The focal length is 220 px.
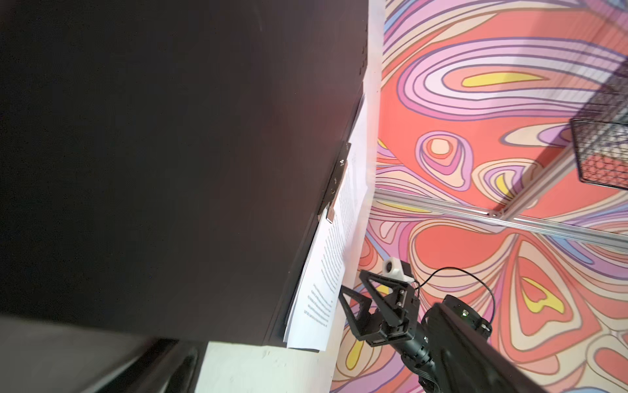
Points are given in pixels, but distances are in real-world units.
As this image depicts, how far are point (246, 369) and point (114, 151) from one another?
0.138 metres

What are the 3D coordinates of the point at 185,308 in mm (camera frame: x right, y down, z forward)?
(-46, 37, 76)

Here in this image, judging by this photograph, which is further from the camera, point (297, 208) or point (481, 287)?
point (481, 287)

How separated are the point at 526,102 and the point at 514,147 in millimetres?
130

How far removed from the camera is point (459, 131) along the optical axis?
1.920 ft

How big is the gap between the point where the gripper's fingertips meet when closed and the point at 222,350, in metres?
0.051

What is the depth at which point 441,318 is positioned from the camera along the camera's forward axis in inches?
3.25

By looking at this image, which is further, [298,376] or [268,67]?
[298,376]

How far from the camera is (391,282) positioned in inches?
14.30

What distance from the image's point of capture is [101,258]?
50 millimetres

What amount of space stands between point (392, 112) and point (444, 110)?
0.126 m

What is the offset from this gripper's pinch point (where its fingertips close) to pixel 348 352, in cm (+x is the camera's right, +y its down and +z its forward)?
(9.9, 40.1, 57.1)

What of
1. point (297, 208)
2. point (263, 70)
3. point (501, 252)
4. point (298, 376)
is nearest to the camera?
point (263, 70)

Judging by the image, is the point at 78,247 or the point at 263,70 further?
the point at 263,70

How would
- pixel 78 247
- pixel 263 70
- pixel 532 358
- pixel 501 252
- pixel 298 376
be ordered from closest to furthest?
pixel 78 247, pixel 263 70, pixel 298 376, pixel 532 358, pixel 501 252

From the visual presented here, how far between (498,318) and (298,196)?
32.09 inches

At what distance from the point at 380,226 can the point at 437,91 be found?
47.8 cm

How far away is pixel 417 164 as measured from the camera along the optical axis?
72.8 centimetres

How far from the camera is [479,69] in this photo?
45.9 centimetres

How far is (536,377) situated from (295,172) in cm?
85.7

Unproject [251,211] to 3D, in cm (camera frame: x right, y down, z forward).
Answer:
(-2.7, 0.7, 9.3)

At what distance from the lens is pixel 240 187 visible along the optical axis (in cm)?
8.3

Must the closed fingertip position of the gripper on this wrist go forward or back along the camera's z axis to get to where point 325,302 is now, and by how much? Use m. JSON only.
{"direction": "forward", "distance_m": 0.221}

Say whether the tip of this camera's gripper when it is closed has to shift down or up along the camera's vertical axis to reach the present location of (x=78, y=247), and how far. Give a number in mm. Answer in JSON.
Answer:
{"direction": "up", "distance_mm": 40}

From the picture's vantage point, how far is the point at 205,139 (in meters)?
0.064

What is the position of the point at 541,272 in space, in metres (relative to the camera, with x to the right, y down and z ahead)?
(0.705, 0.231, 0.682)

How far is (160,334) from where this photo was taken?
70mm
